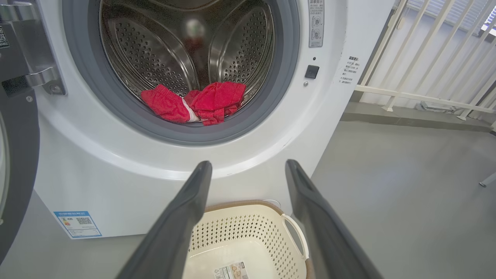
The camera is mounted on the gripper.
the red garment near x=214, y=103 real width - 0.076 metres
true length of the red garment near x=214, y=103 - 0.111 metres
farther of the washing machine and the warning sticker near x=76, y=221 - the warning sticker
